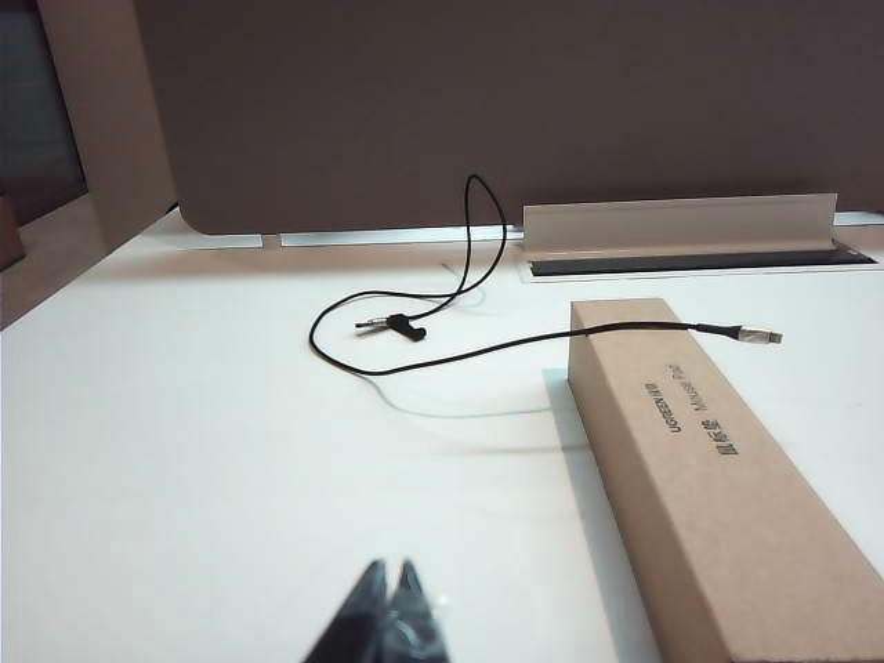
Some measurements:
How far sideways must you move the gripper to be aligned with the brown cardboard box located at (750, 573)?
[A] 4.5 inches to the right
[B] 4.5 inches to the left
A

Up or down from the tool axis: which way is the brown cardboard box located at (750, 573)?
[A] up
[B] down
B

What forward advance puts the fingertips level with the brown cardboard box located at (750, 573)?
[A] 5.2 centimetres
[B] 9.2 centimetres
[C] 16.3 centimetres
B

